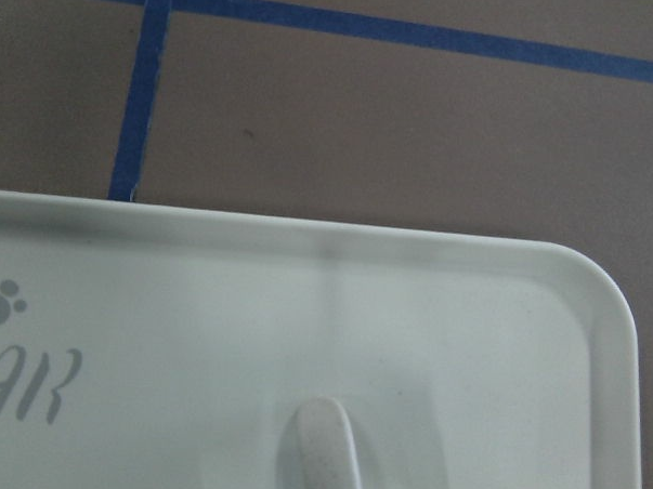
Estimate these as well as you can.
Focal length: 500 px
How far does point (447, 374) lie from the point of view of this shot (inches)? 7 inches.
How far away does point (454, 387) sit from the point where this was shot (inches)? 7 inches.
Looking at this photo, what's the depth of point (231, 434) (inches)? 6 inches.
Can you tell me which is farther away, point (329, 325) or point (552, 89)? Point (552, 89).
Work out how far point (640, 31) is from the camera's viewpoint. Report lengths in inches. 8 inches.
